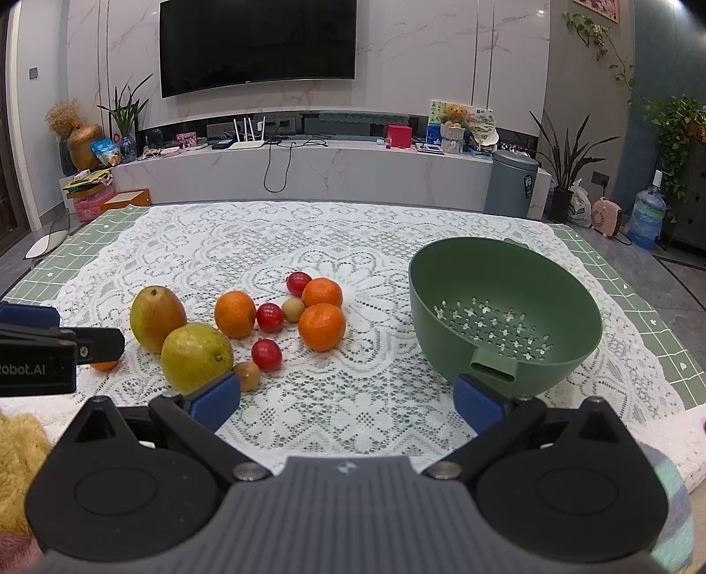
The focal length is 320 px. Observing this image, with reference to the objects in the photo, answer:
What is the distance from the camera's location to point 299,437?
0.806 feet

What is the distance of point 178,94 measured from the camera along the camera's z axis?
1.598 meters

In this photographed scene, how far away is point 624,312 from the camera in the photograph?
383 mm

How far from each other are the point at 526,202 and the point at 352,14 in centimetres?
139.1

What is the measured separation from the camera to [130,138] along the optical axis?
1.746 meters

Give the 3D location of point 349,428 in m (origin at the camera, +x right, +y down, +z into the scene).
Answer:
(0.002, 0.106, 0.254)

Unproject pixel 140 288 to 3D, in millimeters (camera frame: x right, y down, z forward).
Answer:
(-292, -12, 402)

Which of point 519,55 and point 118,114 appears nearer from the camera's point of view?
point 519,55

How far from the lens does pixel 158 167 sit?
5.647 feet

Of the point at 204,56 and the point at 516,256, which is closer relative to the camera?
the point at 516,256

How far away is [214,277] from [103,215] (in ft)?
1.749

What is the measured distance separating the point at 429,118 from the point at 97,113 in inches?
93.53

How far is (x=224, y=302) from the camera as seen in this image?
320mm

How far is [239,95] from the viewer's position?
1.685 metres

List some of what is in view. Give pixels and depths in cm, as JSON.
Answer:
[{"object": "TV console", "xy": [308, 172], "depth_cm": 173.4}, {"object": "grey bin", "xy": [512, 183], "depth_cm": 145.4}, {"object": "empty green colander bowl", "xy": [503, 313], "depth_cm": 37.2}]

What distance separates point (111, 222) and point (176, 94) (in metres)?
1.562

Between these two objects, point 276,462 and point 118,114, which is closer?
point 276,462

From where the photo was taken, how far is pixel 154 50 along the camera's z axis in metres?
1.426
